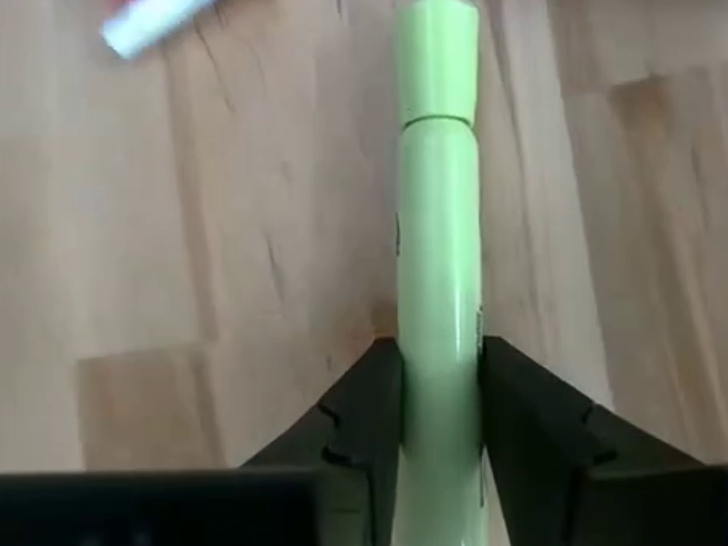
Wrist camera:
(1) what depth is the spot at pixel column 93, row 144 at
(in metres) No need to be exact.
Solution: It's roughly 0.14 m from the lens.
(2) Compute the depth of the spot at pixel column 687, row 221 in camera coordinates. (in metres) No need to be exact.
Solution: 0.10 m, roughly.
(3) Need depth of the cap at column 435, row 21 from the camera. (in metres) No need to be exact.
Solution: Somewhere near 0.10 m.
